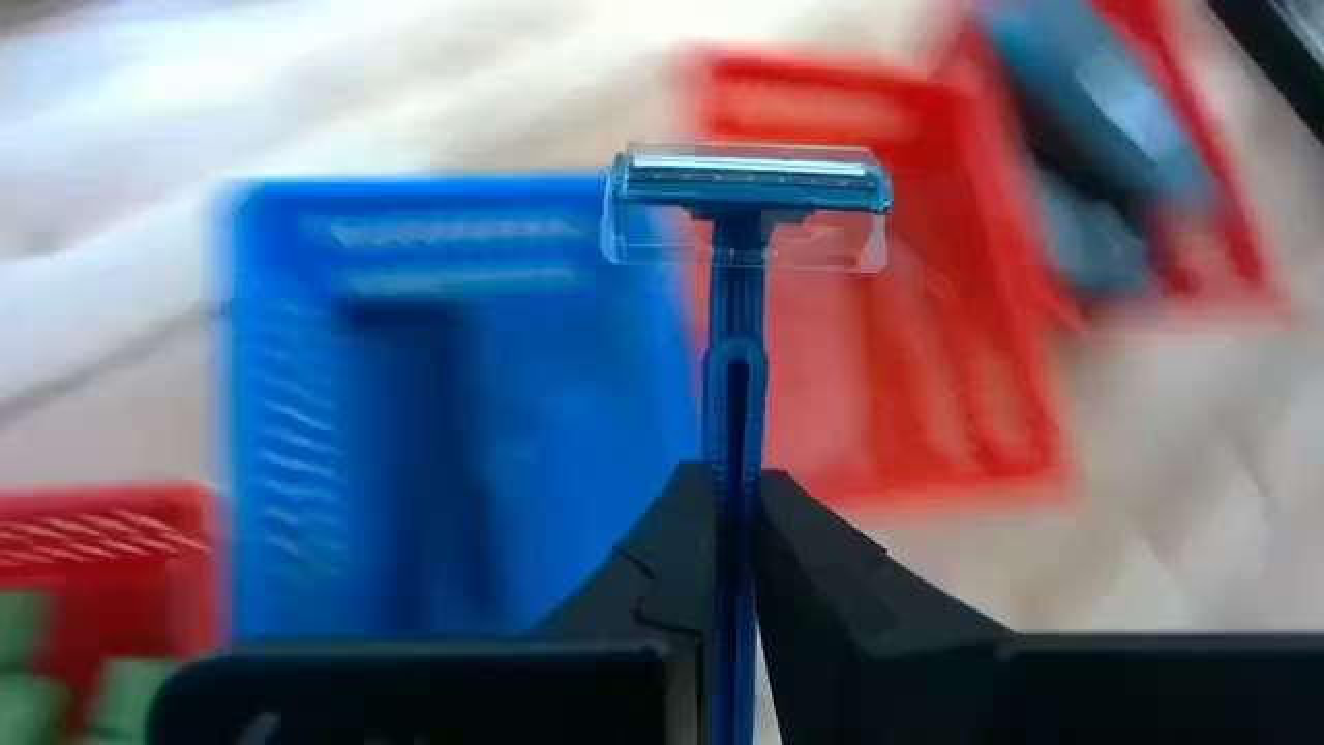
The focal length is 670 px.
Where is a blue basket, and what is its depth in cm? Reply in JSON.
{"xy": [462, 410], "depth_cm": 22.5}
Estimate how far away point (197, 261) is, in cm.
21.8
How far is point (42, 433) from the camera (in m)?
0.19
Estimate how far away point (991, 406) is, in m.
0.23
